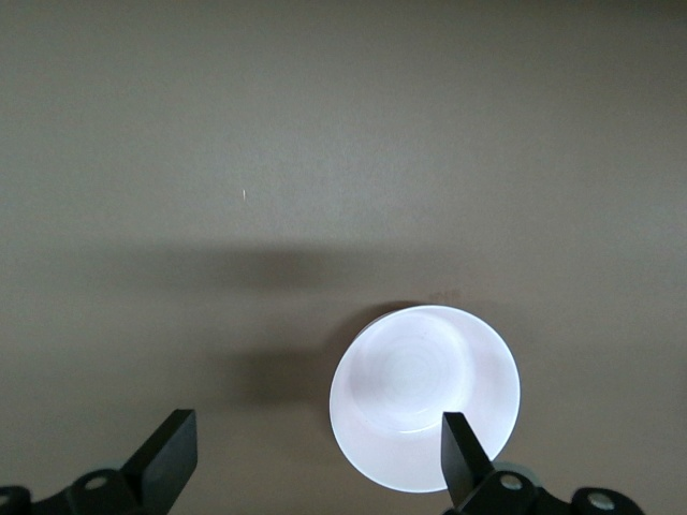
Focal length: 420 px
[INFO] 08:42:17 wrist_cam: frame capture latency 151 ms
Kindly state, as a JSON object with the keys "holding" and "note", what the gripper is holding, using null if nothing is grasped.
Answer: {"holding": null, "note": "The fingers are wide apart, and the right finger overlaps the white bowl in view without a closed grasp."}
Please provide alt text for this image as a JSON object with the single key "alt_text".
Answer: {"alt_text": "An open black gripper above a plain surface, with one finger over a round white bowl."}
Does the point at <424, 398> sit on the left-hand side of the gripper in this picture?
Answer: nope
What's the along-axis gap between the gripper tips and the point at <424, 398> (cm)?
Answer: 13.1 cm
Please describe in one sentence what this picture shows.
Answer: The picture shows a round white bowl on a plain greyish-beige surface, with the two black fingers of an open gripper visible at the bottom edge.
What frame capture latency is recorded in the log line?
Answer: The recorded frame capture latency is 151 ms.
